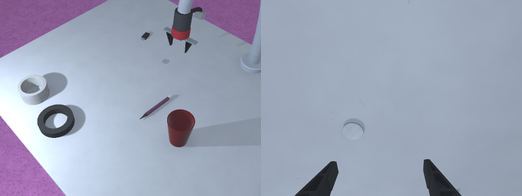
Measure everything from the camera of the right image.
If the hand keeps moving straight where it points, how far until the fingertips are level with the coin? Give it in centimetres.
Roughly 6.7 cm
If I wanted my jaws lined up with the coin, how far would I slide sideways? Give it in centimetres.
3.5 cm left
